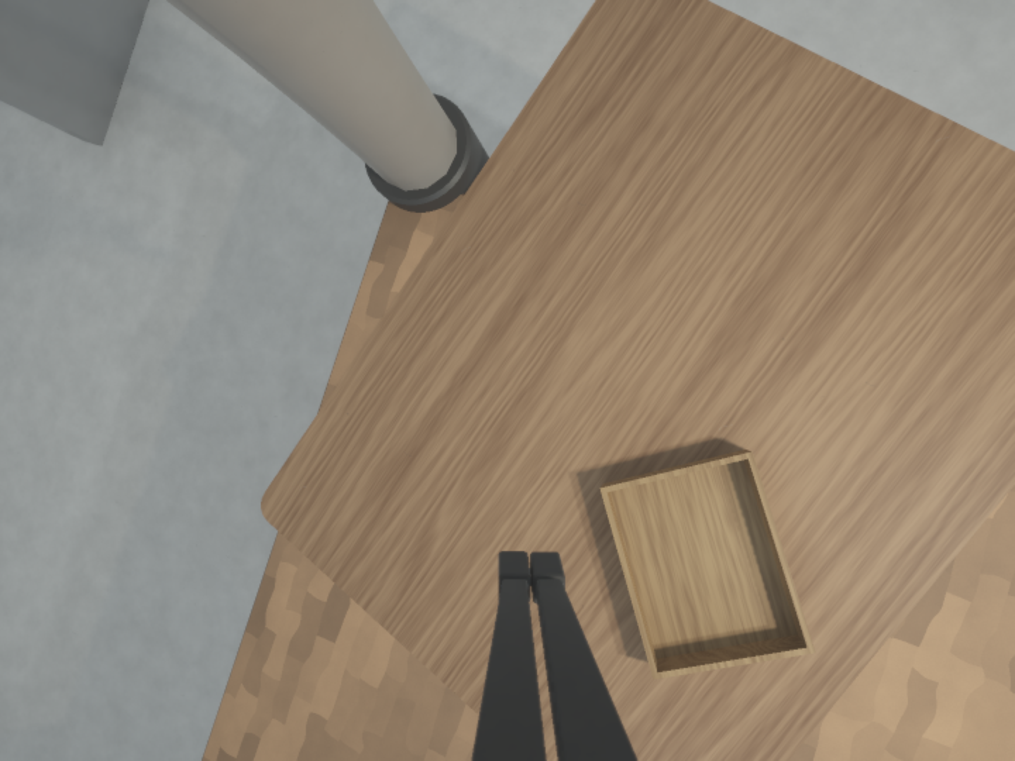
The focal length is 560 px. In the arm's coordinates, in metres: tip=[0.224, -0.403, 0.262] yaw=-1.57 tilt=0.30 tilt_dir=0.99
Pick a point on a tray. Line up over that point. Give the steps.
Tray: pixel (705, 567)
Going straight down, the gripper lands at: (594, 476)
Gap right in the picture ~ 0.076 m
Gap up in the picture ~ -0.058 m
Picture right, in the arm's axes = (cos(yaw), sin(yaw)) = (cos(-1.57), sin(-1.57)) = (0.001, -1.000)
Picture up, in the arm's axes = (-sin(yaw), cos(yaw)) = (1.000, 0.001)
Move = gap right * picture right + gap up * picture up = 0.076 * (0.001, -1.000) + (-0.058) * (1.000, 0.001) = (-0.058, -0.076) m
Goal = tip + move = (0.224, -0.403) + (-0.058, -0.076) = (0.166, -0.479) m
Distance to move = sqrt((-0.058)**2 + (-0.076)**2) = 0.096 m
Lined up before moving (within 0.02 m)? 0.096 >= 0.02, so no
